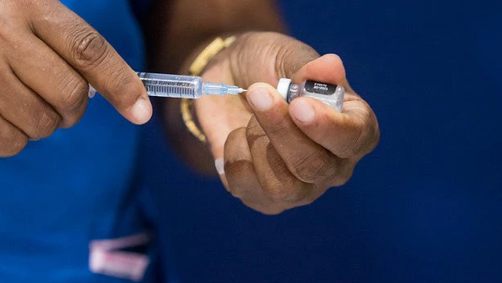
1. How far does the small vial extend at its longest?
I'd say 0.04 meters.
